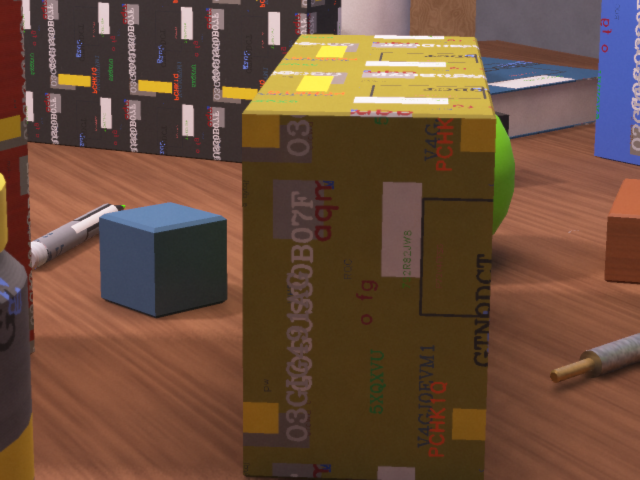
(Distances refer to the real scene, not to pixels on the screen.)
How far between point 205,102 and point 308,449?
17.32 inches

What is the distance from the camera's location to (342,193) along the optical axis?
0.384 m

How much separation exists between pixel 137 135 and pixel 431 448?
1.550 feet

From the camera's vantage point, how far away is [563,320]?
54.4 centimetres

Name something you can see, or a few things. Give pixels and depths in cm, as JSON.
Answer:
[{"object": "box", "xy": [368, 260], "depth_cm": 38.8}, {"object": "cube", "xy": [163, 259], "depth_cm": 53.8}]

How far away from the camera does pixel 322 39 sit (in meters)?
0.532

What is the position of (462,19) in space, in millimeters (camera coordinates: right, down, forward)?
(128, -198, 1429)

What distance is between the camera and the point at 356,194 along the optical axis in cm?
38.4

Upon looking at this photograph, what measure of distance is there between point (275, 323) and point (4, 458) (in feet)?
0.393

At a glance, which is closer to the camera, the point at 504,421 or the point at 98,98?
the point at 504,421

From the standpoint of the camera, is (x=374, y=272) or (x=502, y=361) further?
(x=502, y=361)

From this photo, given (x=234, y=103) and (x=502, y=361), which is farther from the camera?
(x=234, y=103)

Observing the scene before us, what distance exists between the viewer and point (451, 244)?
0.386 meters

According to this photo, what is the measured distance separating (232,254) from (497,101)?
29.8 centimetres

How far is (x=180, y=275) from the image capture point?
544 millimetres

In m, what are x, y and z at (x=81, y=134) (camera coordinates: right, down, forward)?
(-0.129, -0.057, 0.856)

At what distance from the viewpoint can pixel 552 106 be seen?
922 mm

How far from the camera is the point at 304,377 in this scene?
396 mm
